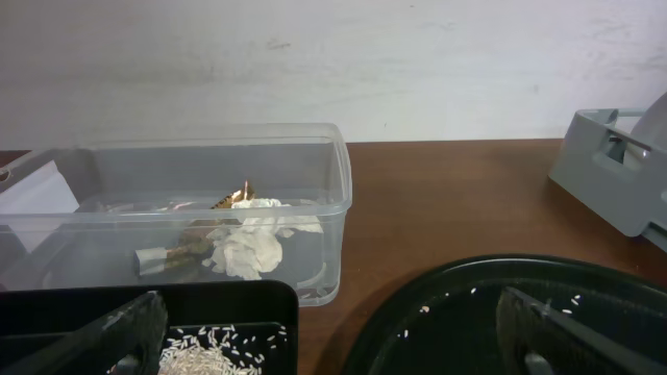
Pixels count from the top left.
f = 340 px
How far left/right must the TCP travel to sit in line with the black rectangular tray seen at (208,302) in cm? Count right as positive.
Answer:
-10.2
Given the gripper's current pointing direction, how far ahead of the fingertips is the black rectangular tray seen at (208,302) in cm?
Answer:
13.7
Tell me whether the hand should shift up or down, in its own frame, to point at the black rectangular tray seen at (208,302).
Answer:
down
